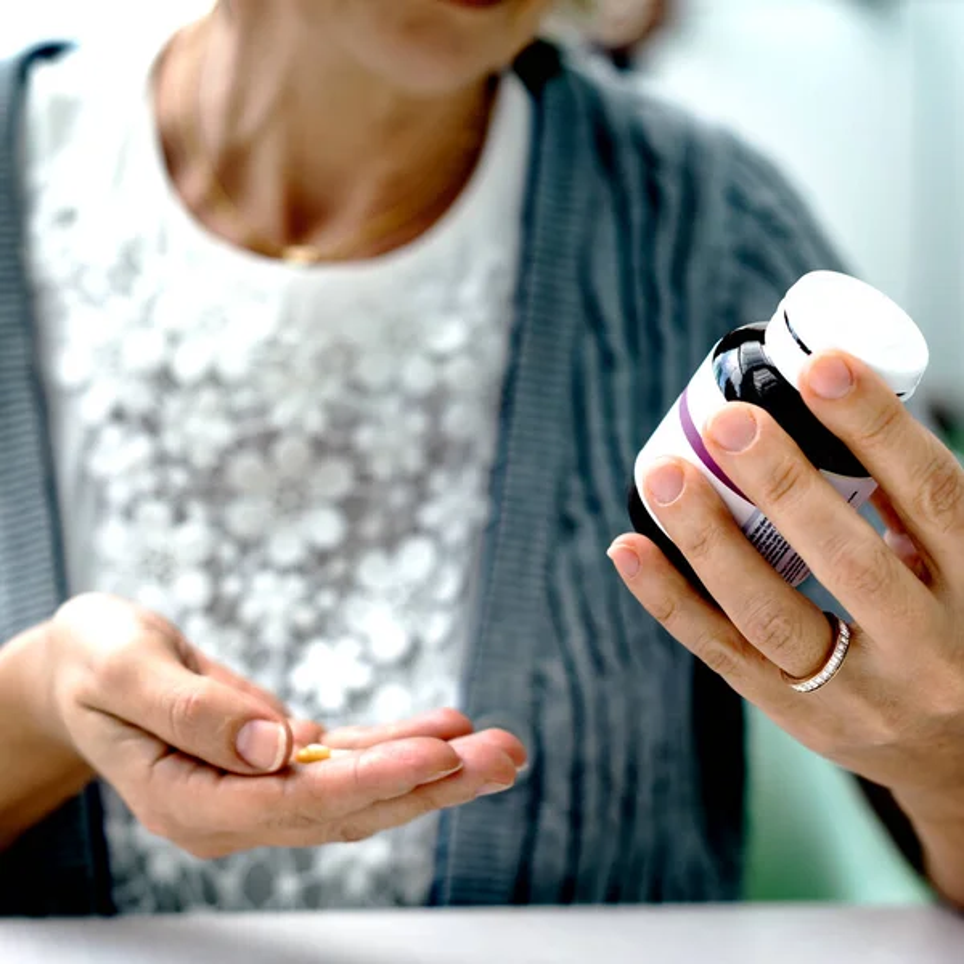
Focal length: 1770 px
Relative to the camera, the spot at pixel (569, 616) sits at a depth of 28.1in.
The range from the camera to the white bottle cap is 18.7in.
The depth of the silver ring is 19.9in.
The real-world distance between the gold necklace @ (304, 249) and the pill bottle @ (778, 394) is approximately 13.4in.
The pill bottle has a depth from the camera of 19.0in.
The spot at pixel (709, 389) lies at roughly 19.5in from the camera.
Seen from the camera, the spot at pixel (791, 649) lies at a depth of 19.7in.
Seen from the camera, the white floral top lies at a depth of 28.8in.
